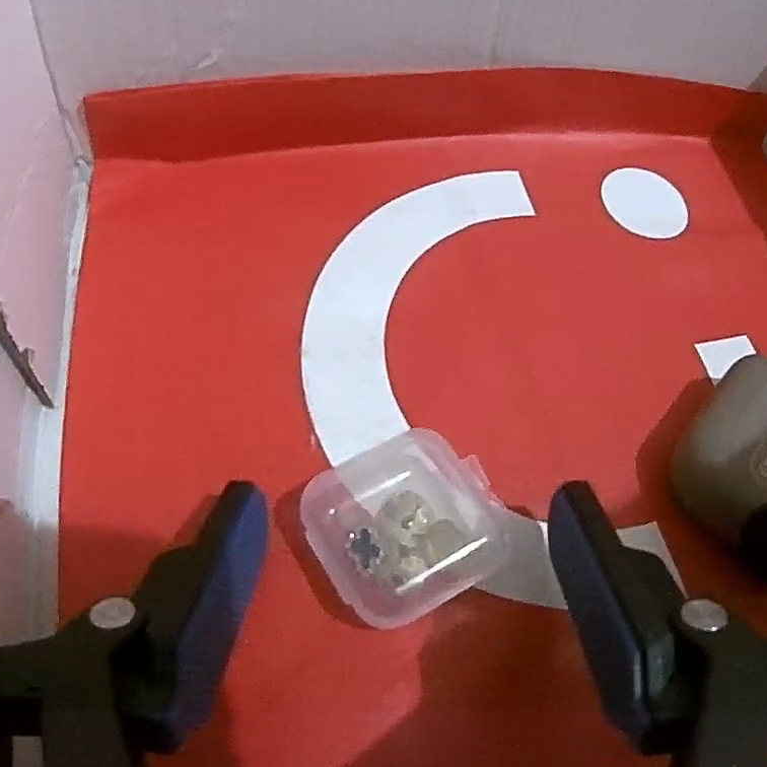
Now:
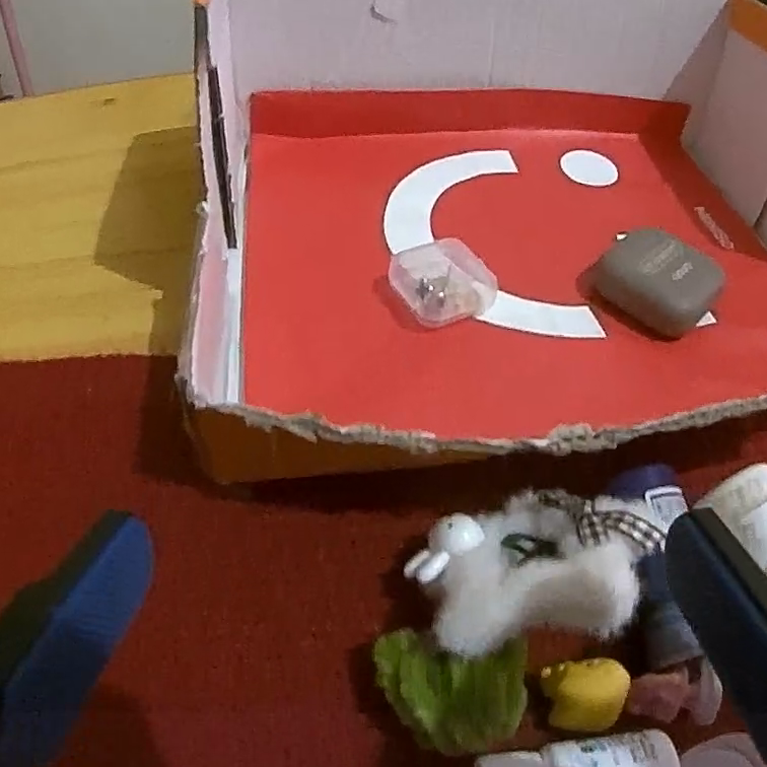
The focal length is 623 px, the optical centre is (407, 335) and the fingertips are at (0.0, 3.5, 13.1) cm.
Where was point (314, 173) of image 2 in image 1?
[192, 232]
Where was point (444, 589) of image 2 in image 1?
out of view
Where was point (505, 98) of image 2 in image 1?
[515, 83]
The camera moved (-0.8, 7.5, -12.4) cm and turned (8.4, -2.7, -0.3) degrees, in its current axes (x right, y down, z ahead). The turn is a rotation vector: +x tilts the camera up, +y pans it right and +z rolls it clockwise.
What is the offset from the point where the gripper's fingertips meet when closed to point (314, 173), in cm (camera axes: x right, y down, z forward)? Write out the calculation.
Same point in image 1: (192, 232)
Lens distortion: small
Without the rotation = (192, 232) rotated by (-8.4, 2.7, 0.3) degrees = (227, 324)
Shift in y = 324 - 173 = 151 px
Pixels from centre = 324 - 335 = -11 px
Depth = (focal length × move down - pixels from centre × move ahead) / shift = (623 × 7.5 - (-11) × (-12.4)) / 151 = (4672.5 - 136.4) / 151 = 4536.1 / 151 = 30.0 cm
Right of the camera ≈ -4.6 cm
Down from the camera ≈ -8.0 cm
From the fingertips = (right, down, depth) - fingertips = (-4.6, -8.0, 30.0) - (0.0, 3.5, 13.1) = (-4.6, -11.5, 16.9) cm
Between the fingers? no
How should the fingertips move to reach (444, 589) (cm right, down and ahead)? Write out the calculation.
Same point in image 1: out of view, so can't triangulate
Estimated depth ≈ 14.7 cm
Right of the camera ≈ 0.9 cm
Down from the camera ≈ 6.4 cm
From the fingertips = (right, down, depth) - fingertips = (0.9, 6.4, 14.7) - (0.0, 3.5, 13.1) = (0.9, 2.9, 1.6) cm
Between the fingers? no
